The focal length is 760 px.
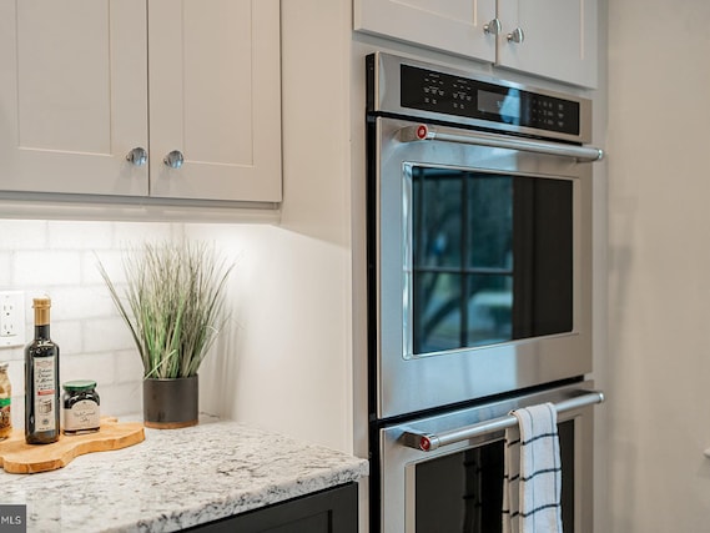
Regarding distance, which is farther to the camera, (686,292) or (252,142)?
(686,292)

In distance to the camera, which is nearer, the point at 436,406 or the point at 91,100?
the point at 91,100

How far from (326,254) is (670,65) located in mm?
1164

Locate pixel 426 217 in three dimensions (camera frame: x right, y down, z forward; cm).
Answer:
(15, -10, 160)

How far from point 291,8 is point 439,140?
435mm

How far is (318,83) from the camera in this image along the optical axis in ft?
5.14

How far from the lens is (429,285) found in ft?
5.29

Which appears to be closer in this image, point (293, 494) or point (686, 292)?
point (293, 494)

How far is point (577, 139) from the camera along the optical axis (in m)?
2.03

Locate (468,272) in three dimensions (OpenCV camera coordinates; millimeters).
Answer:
(255, 14, 1710)

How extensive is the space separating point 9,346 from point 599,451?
5.20 ft

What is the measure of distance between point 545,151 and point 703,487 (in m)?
0.98

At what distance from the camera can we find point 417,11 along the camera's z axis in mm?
1600

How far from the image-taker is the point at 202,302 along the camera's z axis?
5.79ft

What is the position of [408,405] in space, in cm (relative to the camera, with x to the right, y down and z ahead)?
(11, 29, 157)

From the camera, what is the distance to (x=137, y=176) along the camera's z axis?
1443mm

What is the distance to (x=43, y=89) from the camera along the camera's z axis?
1325 millimetres

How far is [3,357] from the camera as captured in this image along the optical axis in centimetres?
167

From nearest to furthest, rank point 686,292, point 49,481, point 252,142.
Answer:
point 49,481 < point 252,142 < point 686,292

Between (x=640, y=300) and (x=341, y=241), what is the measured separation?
1.03 m

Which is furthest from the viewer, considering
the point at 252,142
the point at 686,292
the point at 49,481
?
the point at 686,292

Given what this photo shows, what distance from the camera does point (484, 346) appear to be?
176cm

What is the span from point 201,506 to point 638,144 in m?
1.55
